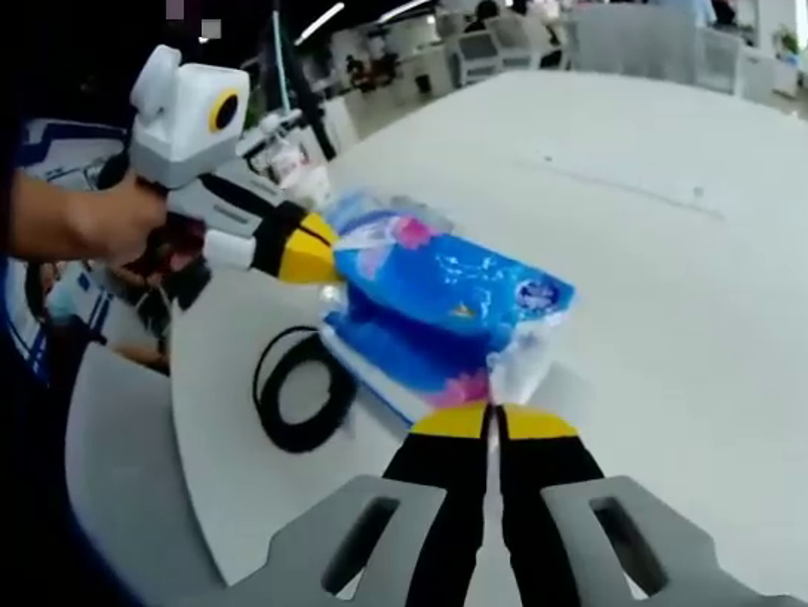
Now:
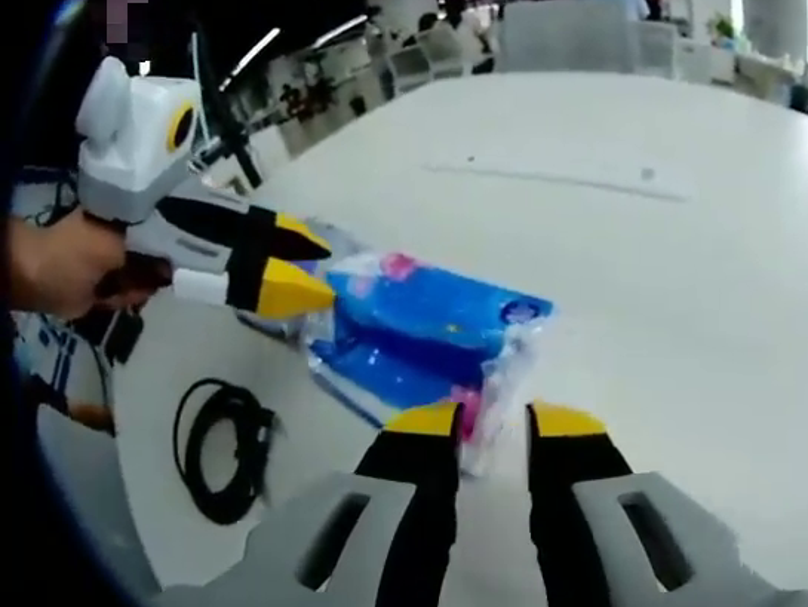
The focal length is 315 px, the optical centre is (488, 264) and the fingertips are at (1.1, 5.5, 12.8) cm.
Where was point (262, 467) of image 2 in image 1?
[348, 400]
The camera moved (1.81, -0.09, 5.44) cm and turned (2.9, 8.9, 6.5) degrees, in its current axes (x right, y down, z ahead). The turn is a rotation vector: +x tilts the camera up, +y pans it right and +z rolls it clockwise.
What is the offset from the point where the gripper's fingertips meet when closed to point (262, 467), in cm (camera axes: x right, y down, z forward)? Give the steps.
Same point in image 1: (348, 400)
Lens distortion: too large to triangulate
Estimated depth ≈ 12.5 cm
Right of the camera ≈ -14.1 cm
Down from the camera ≈ 12.6 cm
Offset = (right, down, depth) - fingertips = (-14.1, 12.6, 12.5) - (1.1, 5.5, 12.8) = (-15.2, 7.1, -0.3) cm
Would the fingertips close on that exact spot? no
